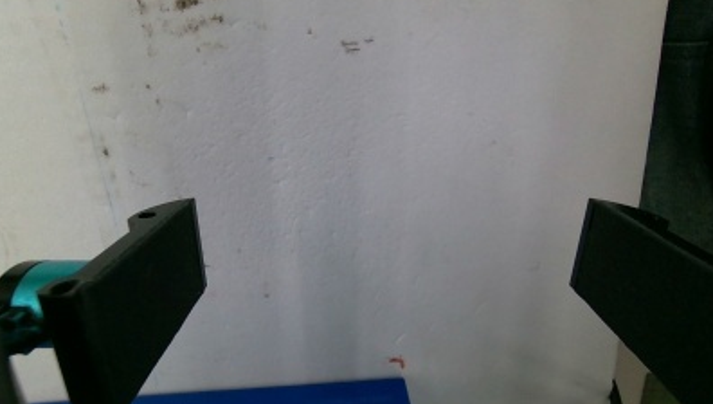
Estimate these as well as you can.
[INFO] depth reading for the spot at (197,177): 20.9 centimetres
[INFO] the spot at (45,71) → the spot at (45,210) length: 7.3 centimetres
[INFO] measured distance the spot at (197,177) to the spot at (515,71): 17.7 centimetres
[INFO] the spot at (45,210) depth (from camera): 20.8 centimetres
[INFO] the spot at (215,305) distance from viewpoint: 22.9 centimetres
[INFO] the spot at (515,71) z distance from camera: 20.4 centimetres
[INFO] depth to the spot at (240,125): 20.3 centimetres
